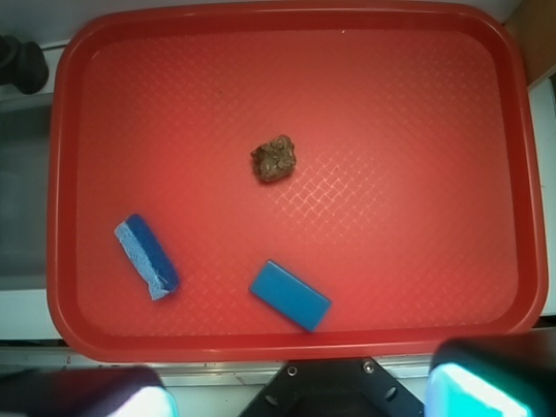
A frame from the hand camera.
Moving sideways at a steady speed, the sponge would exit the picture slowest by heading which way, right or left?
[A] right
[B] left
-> [A] right
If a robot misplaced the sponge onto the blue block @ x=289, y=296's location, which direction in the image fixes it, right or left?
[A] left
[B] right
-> [A] left
